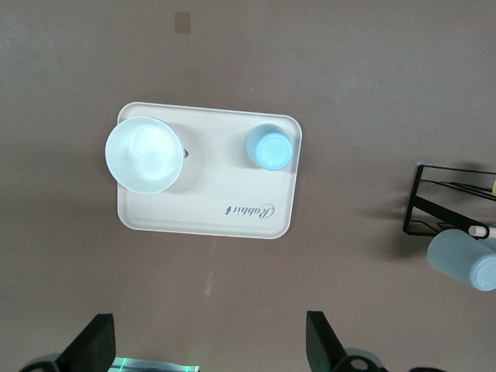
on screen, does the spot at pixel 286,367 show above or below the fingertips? The spot at pixel 286,367 appears below the fingertips in the photo.
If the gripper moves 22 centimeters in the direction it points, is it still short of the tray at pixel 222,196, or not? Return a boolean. true
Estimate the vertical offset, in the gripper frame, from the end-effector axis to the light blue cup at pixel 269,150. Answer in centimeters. You'd move 10.1 centimeters up.
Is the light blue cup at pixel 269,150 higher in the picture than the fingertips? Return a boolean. True.
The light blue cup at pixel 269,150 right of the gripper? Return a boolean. true
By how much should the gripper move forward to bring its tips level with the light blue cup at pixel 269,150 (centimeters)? Still 30.9 centimeters.
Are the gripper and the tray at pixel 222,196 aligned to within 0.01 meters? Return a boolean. false
